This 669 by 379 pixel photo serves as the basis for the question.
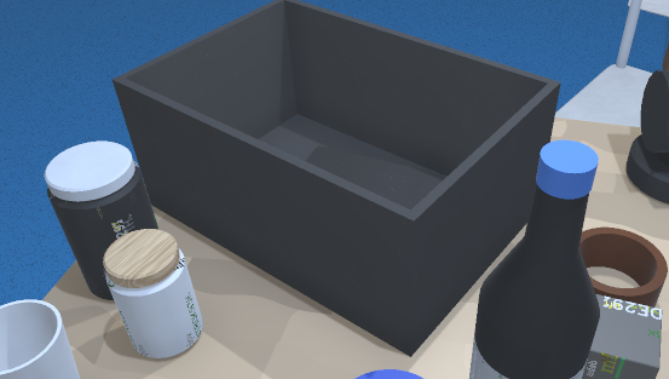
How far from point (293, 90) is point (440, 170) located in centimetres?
24.4

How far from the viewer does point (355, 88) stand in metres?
0.847

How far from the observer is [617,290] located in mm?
597

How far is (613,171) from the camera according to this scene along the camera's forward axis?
0.812 m

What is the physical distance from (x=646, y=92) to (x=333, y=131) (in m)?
0.400

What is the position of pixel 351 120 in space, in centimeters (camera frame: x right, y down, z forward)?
(2.3, -9.1, 88.3)

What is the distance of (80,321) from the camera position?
0.676m

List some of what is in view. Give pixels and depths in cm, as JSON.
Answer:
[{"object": "jar", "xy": [153, 292], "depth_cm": 57.4}]

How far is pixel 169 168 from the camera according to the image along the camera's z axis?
731 millimetres

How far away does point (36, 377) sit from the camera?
0.520 metres

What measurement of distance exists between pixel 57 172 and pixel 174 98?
0.607 ft

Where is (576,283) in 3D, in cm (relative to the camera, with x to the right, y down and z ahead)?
(14.1, 5.5, 37.7)

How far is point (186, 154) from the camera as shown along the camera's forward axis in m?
0.689

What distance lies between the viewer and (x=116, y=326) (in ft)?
2.191
